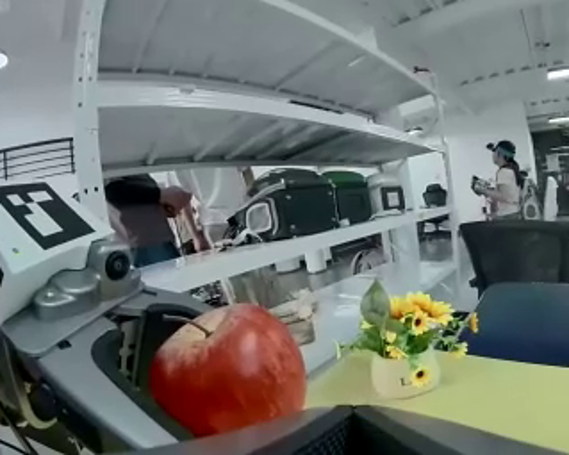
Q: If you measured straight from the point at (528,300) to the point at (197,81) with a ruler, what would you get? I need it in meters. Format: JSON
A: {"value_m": 1.64}
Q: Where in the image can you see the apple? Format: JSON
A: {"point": [227, 373]}
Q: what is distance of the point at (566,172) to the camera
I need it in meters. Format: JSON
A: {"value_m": 3.80}
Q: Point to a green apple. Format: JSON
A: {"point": null}
